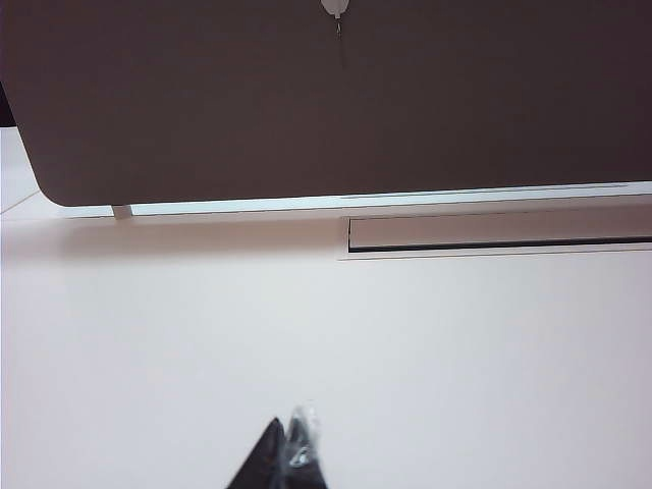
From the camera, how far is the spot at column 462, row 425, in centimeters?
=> Somewhere near 29.7 centimeters.
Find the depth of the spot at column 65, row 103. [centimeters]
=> Depth: 57.1 centimeters.
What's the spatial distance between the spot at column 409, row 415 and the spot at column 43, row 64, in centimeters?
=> Roughly 56.5 centimeters in a straight line.
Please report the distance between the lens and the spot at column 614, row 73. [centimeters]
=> The depth is 52.7 centimeters.
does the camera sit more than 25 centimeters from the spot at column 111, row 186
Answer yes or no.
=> Yes.
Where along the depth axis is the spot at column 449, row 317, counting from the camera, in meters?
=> It's roughly 0.400 meters from the lens.
